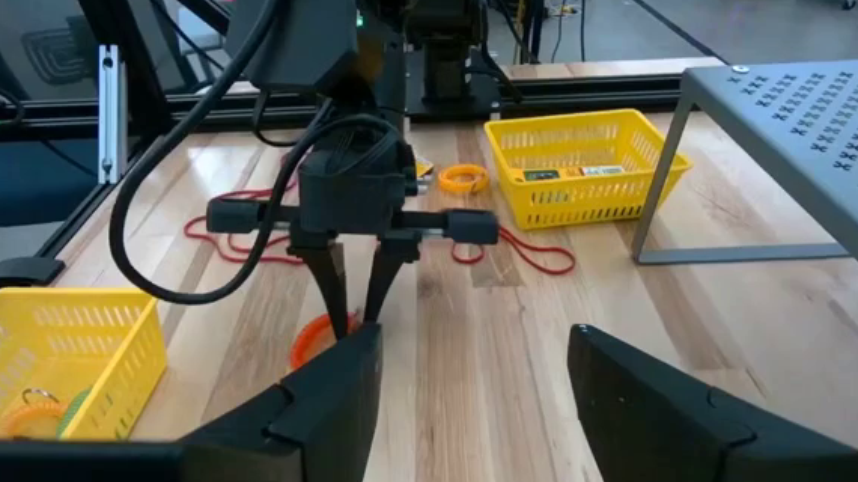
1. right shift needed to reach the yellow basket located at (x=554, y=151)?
yep
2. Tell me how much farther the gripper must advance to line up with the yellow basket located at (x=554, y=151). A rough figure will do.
16 inches
